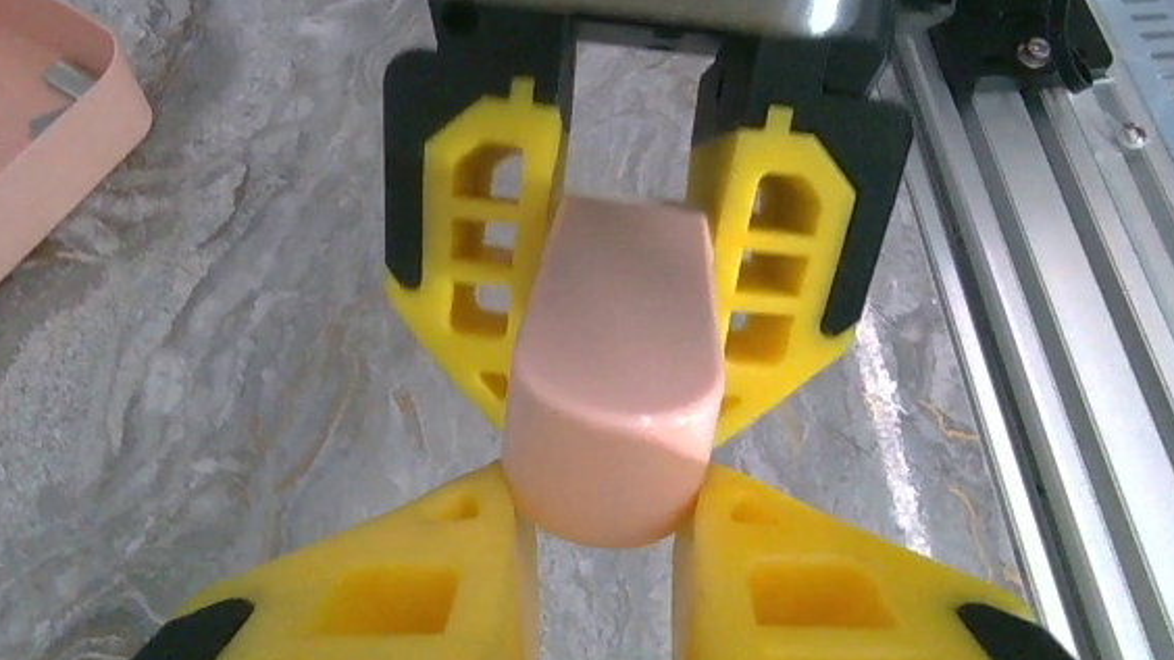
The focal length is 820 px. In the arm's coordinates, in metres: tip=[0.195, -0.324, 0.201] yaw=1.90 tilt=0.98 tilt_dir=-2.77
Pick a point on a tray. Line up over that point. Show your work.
Tray: at (92, 121)
Going straight down, the gripper lands at: (602, 523)
Error right in the picture: about -0.208 m
Error up in the picture: about 0.175 m
Picture right, in the arm's axes = (cos(yaw), sin(yaw)) = (cos(1.90), sin(1.90)) = (-0.323, 0.946)
Picture up, in the arm's axes = (-sin(yaw), cos(yaw)) = (-0.946, -0.323)
Move = error right * picture right + error up * picture up = -0.208 * (-0.323, 0.946) + 0.175 * (-0.946, -0.323) = (-0.098, -0.253) m
New position = tip + move = (0.195, -0.324) + (-0.098, -0.253) = (0.097, -0.577) m
Length of the move = sqrt((-0.098)^2 + (-0.253)^2) = 0.271 m
Lined up before the move (within 0.02 m)? 0.271 >= 0.02, so no
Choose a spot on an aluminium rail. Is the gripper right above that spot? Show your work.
Aluminium rail: at (1081, 340)
Going straight down, the gripper lands at: (602, 523)
Error right in the picture: about 0.162 m
Error up in the picture: about 0.095 m
Picture right, in the arm's axes = (cos(yaw), sin(yaw)) = (cos(1.90), sin(1.90)) = (-0.323, 0.946)
Picture up, in the arm's axes = (-sin(yaw), cos(yaw)) = (-0.946, -0.323)
Move = error right * picture right + error up * picture up = 0.162 * (-0.323, 0.946) + 0.095 * (-0.946, -0.323) = (-0.142, 0.123) m
New position = tip + move = (0.195, -0.324) + (-0.142, 0.123) = (0.053, -0.201) m
Length of the move = sqrt((-0.142)^2 + 0.123^2) = 0.188 m
Lined up (within 0.02 m)? 0.188 >= 0.02, so no
